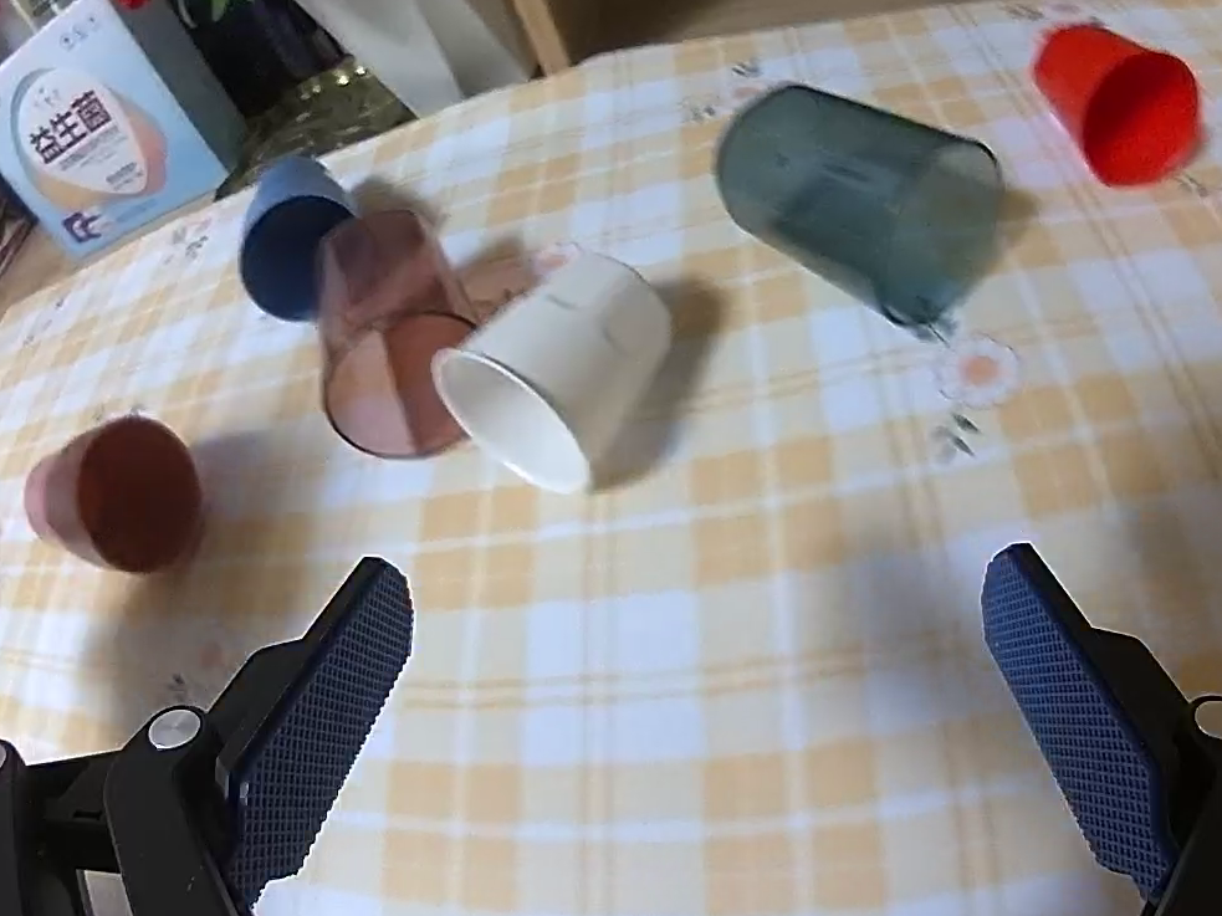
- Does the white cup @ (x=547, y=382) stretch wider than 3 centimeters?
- Yes
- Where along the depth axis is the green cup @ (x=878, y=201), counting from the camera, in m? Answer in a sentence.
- The distance from the camera to the green cup @ (x=878, y=201) is 0.235 meters.
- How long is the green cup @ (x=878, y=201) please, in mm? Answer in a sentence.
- The longest measurement of the green cup @ (x=878, y=201) is around 109 millimeters.
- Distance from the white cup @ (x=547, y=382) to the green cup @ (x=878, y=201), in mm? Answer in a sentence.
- The vector from the green cup @ (x=878, y=201) to the white cup @ (x=547, y=382) has a length of 117 millimeters.
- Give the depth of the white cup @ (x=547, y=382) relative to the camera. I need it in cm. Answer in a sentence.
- The distance from the camera to the white cup @ (x=547, y=382) is 22.8 centimeters.
